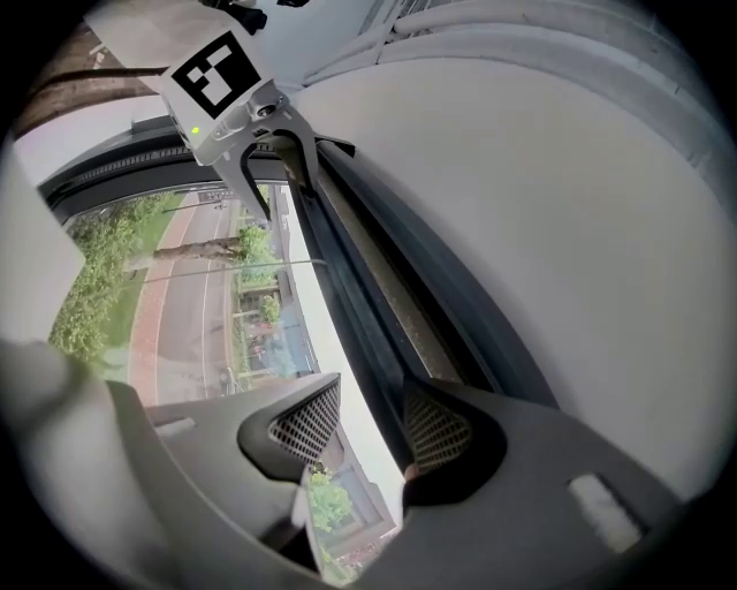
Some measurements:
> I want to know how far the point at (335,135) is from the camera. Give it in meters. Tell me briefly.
From the viewpoint of this photo, the point at (335,135) is 0.495 m away.
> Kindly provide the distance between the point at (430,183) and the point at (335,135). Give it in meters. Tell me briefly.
The estimated distance from the point at (335,135) to the point at (430,183) is 0.508 m.
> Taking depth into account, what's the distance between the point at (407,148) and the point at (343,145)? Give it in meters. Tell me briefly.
Taking depth into account, the point at (407,148) and the point at (343,145) are 0.203 m apart.
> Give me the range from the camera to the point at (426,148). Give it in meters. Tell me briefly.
Seen from the camera, the point at (426,148) lies at a depth of 0.234 m.
